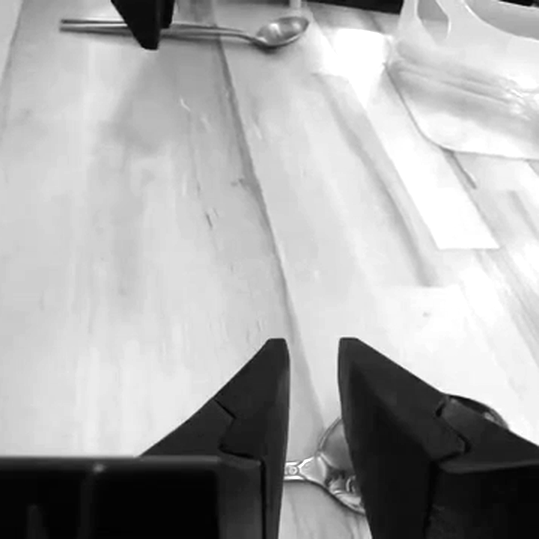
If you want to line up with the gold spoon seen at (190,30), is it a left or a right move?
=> Left.
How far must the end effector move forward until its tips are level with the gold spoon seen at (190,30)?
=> 30.4cm.
